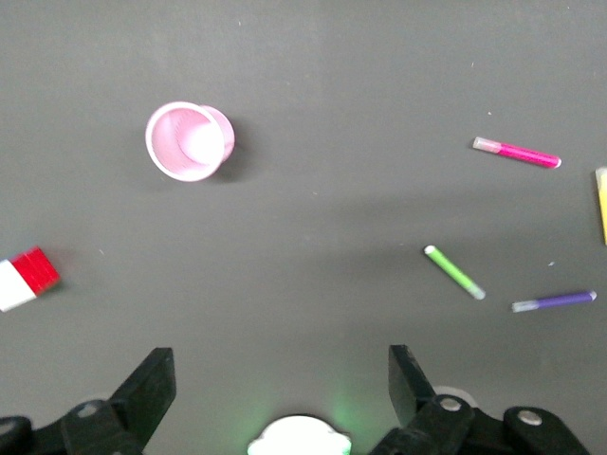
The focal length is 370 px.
Fingertips: closer than 86 cm to the pink cup at (x=188, y=136)?
A) No
B) Yes
B
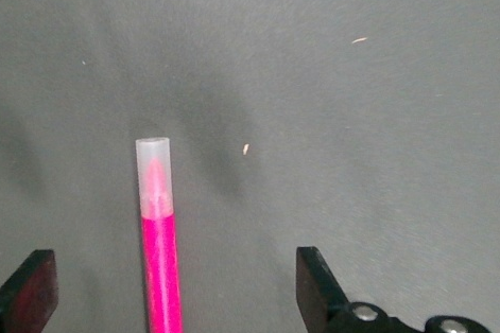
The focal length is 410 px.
Fingertips: closer than 6 cm to the pink marker at (x=164, y=300)?
A) No
B) Yes
B
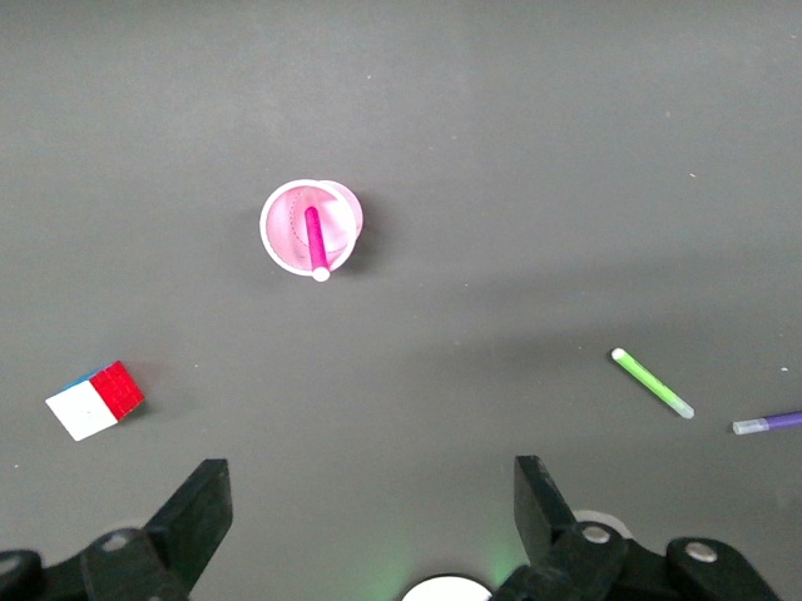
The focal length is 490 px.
Fingertips: closer than 71 cm to the pink marker at (x=318, y=259)?
A) Yes
B) No
A
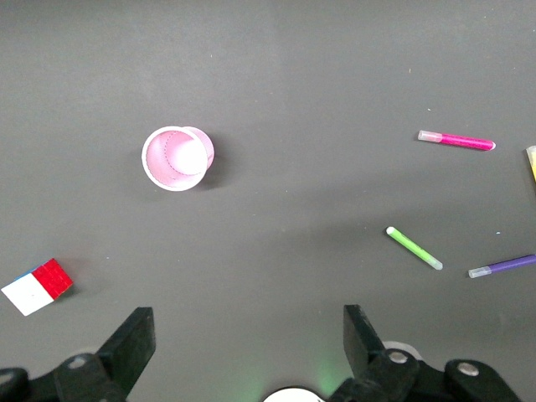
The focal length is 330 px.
Fingertips: closer than 19 cm to the pink cup at (x=177, y=154)?
A) Yes
B) No
B
